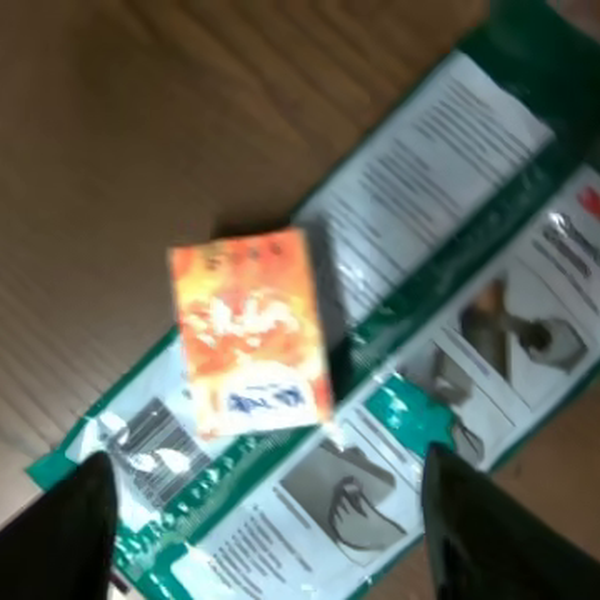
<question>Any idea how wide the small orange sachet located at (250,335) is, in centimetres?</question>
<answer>I'd estimate 5.5 cm.</answer>
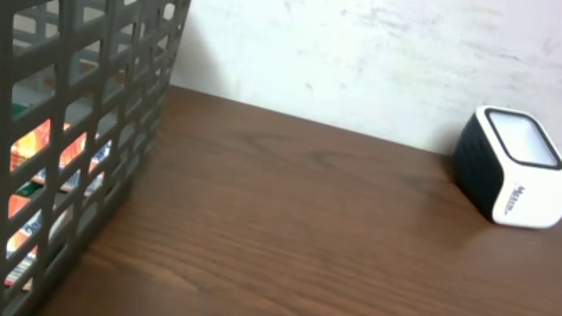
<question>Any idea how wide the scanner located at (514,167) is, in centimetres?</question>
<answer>I'd estimate 13.9 cm.</answer>
